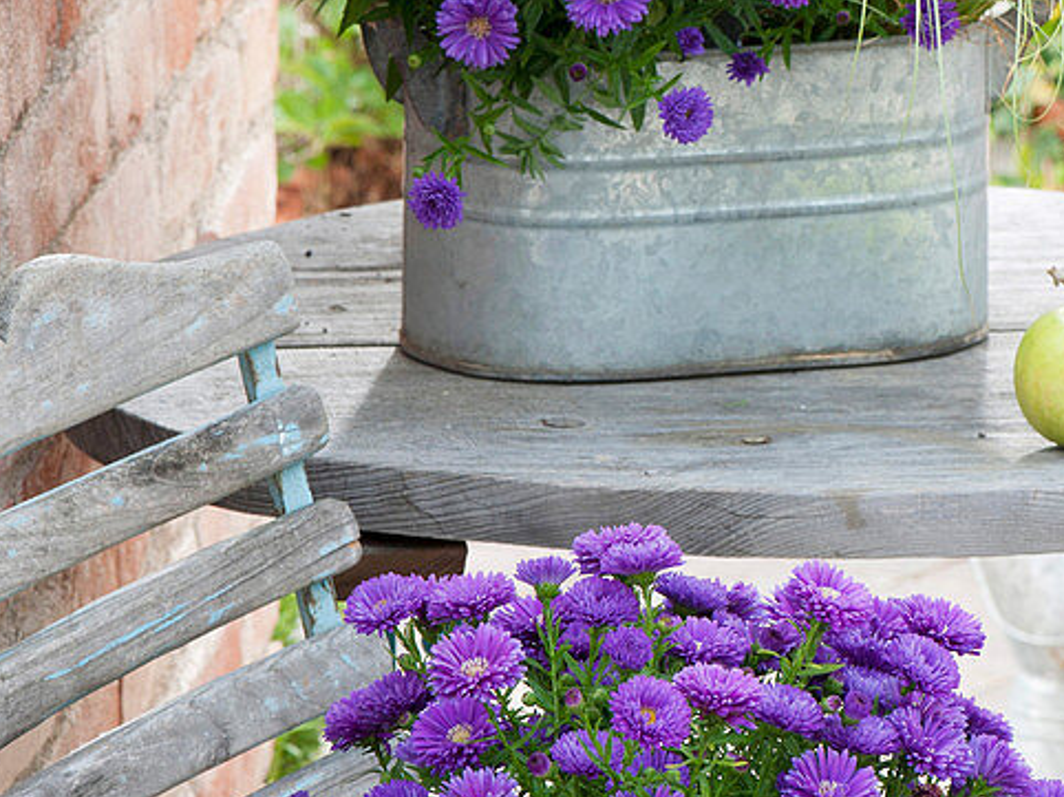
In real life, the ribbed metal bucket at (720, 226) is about 0.31 m long.
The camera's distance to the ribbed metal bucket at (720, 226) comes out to 2.25 m.
